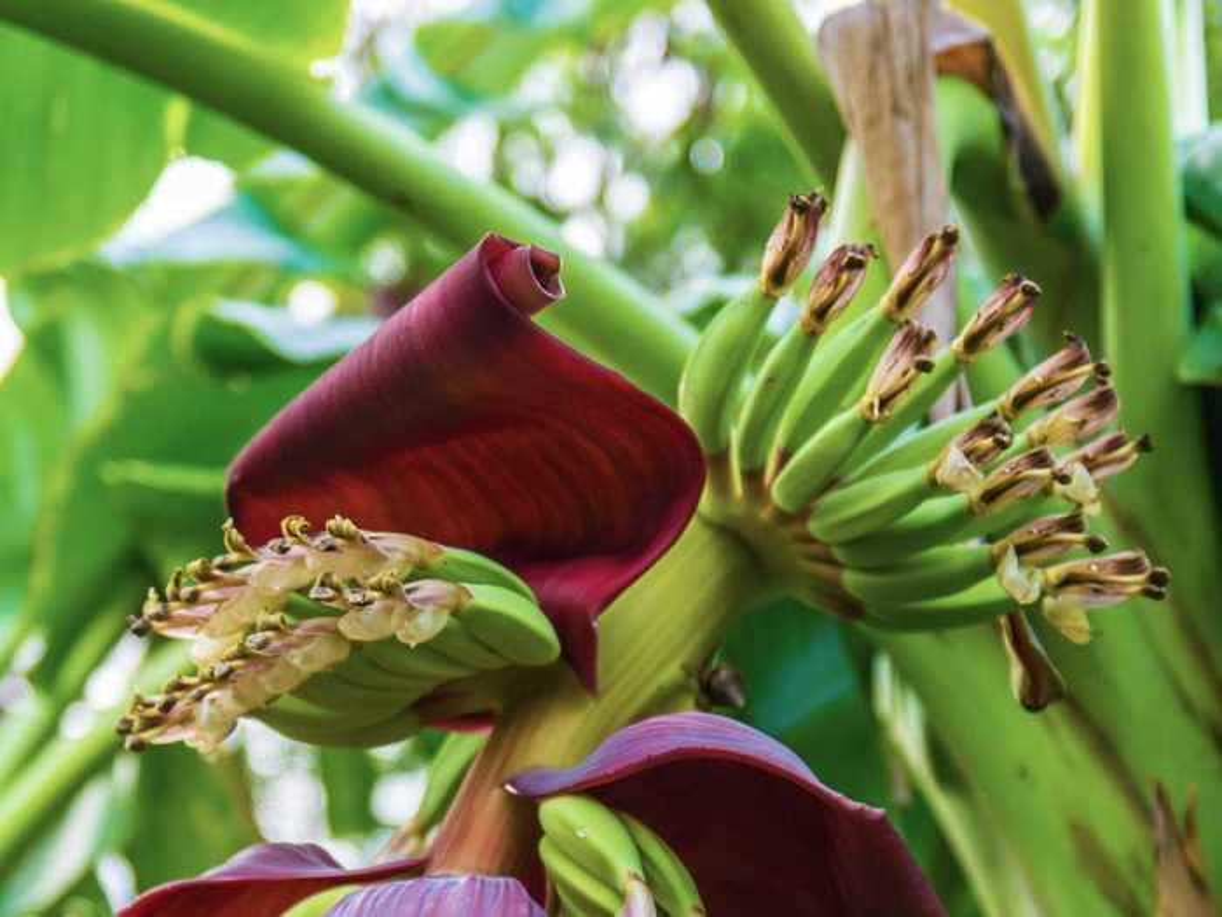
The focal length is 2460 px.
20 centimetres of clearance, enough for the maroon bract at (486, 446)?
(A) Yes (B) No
A

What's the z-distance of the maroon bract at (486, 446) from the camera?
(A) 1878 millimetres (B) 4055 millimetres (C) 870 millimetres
C

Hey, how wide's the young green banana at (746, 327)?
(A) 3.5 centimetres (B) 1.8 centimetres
B

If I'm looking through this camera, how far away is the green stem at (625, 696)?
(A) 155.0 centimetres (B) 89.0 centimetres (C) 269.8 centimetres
B

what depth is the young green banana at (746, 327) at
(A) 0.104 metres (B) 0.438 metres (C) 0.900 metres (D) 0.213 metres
C

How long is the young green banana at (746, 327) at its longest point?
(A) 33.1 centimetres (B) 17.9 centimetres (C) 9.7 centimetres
C

